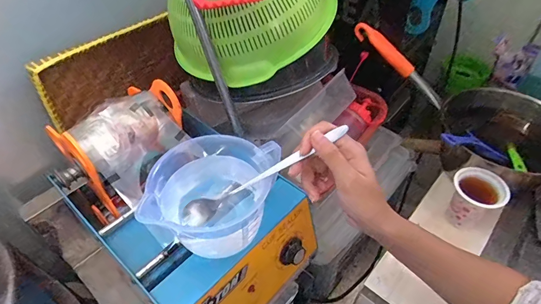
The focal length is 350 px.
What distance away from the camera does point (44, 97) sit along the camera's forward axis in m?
0.56

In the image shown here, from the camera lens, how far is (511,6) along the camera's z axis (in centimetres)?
74.8

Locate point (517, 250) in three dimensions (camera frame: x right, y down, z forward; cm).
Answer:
(36.8, 14.7, 52.1)

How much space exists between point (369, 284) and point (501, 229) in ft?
0.74

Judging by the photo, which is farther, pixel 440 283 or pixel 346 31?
pixel 346 31

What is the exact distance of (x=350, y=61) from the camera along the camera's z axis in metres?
0.65

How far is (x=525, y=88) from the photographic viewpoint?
0.74 m

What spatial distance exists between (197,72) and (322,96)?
20.9 centimetres

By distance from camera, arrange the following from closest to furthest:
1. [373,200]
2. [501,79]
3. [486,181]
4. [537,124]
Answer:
[373,200], [486,181], [537,124], [501,79]

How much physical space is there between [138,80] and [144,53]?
5.6cm

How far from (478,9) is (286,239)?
74.2 centimetres

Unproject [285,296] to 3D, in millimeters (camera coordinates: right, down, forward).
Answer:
(23, 226, 546)

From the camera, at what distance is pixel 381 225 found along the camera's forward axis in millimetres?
329

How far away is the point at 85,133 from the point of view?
0.45 m

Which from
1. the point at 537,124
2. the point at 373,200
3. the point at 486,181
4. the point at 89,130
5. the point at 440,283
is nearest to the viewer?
the point at 373,200

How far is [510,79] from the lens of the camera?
74.0 centimetres

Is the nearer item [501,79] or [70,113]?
[70,113]

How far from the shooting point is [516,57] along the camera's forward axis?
2.313 feet

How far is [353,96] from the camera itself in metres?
0.57

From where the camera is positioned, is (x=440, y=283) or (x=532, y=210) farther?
(x=532, y=210)

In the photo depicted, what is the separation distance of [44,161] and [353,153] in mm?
622

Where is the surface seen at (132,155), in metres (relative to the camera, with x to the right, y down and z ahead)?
(-0.182, 0.005, 0.460)

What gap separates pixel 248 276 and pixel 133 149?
0.22 metres
